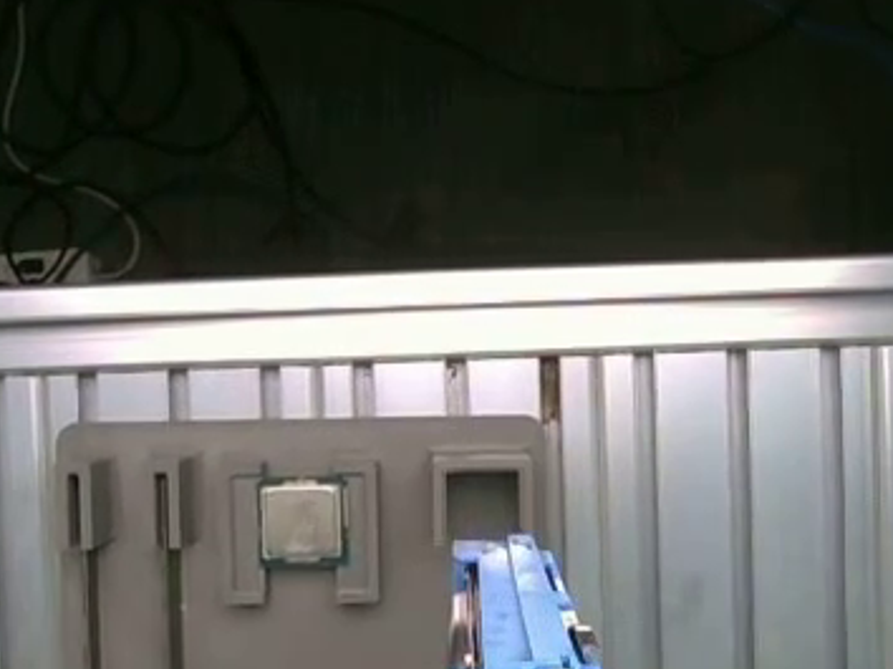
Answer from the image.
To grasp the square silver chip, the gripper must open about 34 millimeters.
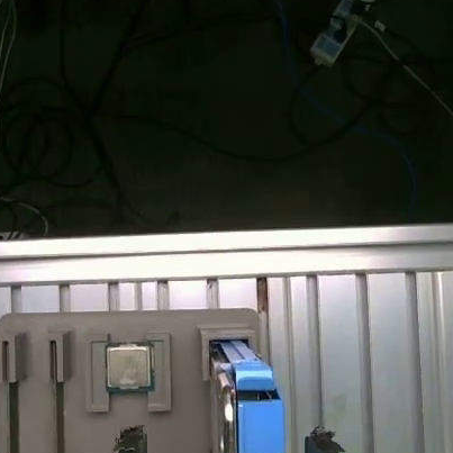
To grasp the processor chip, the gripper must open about 34 millimeters.
